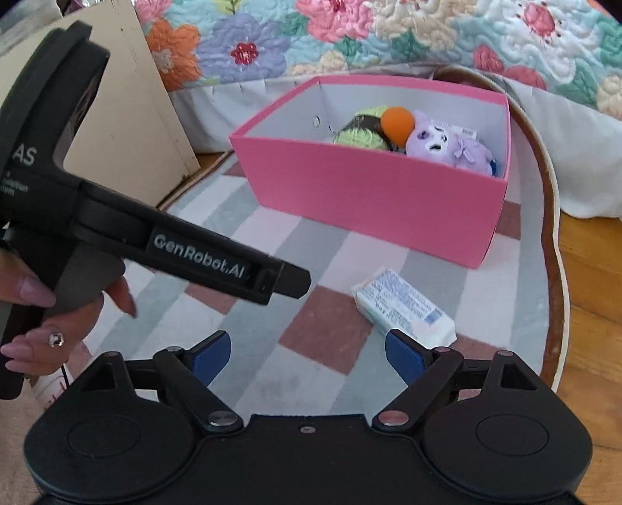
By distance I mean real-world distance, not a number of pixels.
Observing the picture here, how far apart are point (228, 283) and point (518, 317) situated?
0.799 ft

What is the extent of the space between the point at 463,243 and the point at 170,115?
0.481 meters

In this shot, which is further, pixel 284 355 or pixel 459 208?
pixel 284 355

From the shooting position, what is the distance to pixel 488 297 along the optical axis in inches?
8.97

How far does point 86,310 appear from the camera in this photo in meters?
0.107

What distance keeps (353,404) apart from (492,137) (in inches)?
14.16

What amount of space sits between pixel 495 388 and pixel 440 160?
262 millimetres

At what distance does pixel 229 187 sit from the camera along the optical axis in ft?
1.393

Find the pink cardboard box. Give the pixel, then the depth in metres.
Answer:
[373,202], 0.258 metres

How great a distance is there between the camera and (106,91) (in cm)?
28.9

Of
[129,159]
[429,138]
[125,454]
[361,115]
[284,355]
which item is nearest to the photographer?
[125,454]

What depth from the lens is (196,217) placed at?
39.0 centimetres

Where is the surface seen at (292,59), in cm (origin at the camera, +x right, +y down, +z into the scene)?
(-2.5, -35.3, 39.4)

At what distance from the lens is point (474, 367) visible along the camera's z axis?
0.257 ft

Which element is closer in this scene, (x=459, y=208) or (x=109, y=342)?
(x=459, y=208)

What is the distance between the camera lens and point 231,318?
0.270 metres

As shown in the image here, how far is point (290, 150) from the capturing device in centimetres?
25.9

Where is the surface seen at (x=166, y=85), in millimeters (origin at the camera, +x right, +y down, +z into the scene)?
(-275, -360, 432)
